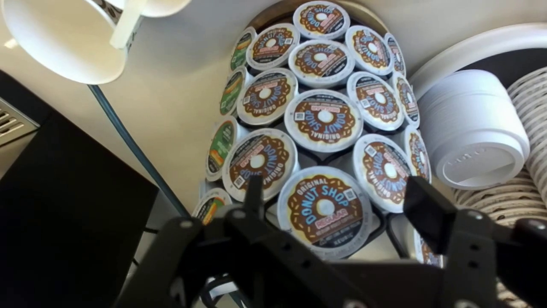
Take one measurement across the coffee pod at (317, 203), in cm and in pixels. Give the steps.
Actual size ~ 5.1 cm
Endpoints: (287, 181), (366, 239)
Apparent size = sqrt((366 - 287)**2 + (239 - 181)**2) = 98 px
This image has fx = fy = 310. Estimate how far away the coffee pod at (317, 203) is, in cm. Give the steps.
Distance from the camera = focal length * actual size / apparent size = 310 * 5.1 / 98 = 16.1 cm
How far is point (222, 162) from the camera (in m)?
0.220
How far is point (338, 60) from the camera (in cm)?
23.8
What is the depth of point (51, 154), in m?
0.449
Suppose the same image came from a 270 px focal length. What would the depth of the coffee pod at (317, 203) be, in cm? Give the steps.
Distance from the camera = focal length * actual size / apparent size = 270 * 5.1 / 98 = 14.1 cm
